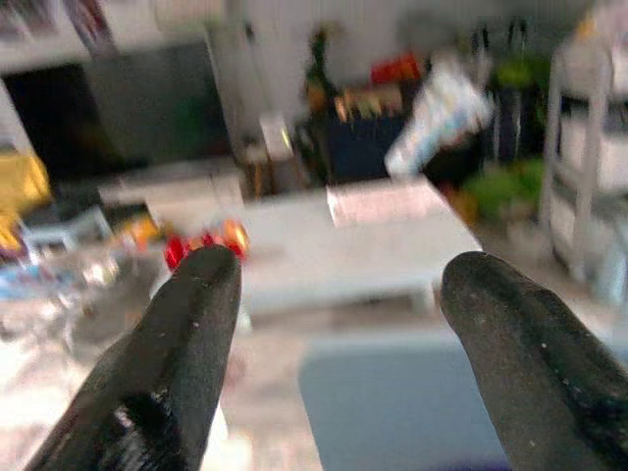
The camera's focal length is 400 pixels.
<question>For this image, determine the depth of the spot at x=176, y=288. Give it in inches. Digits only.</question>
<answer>3.0</answer>
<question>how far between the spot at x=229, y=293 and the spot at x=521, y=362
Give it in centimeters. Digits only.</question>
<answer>6.0</answer>
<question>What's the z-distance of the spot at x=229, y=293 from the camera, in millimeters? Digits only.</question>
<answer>90</answer>
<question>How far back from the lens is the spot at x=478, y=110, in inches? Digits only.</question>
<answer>51.7</answer>
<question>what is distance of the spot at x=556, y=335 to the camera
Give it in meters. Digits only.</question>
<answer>0.067</answer>
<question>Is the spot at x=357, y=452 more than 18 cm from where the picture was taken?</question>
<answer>yep</answer>
